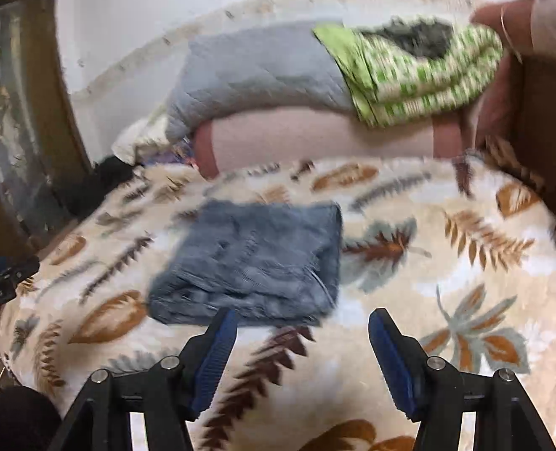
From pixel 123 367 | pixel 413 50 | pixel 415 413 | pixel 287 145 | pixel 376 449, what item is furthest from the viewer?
pixel 287 145

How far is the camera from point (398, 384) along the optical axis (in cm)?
6.7

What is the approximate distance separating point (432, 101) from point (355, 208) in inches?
14.02

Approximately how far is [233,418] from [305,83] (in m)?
0.68

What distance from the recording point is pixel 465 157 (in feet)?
1.80

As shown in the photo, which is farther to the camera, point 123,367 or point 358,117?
point 358,117

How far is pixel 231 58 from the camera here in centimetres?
66.7

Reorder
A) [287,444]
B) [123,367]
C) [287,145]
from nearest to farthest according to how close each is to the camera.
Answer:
[287,444] < [123,367] < [287,145]

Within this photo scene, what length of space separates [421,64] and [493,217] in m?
0.37

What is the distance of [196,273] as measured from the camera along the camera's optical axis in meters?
0.28

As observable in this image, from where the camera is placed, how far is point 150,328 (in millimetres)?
302

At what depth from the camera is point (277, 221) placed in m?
0.36

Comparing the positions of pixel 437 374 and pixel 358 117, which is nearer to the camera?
pixel 437 374

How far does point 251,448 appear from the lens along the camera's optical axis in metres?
0.16

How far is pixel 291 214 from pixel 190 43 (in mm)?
870

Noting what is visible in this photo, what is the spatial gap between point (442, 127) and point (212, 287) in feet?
2.21

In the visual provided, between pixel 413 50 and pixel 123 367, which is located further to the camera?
pixel 413 50

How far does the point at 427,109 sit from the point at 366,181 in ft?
0.82

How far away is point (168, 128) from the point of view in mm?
753

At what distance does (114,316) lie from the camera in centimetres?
32.9

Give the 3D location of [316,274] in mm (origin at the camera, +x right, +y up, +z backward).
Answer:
(40, -52, -266)

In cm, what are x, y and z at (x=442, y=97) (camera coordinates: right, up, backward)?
(38.7, 32.2, -47.6)

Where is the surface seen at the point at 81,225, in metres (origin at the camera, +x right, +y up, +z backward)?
(-0.677, 0.014, -0.699)
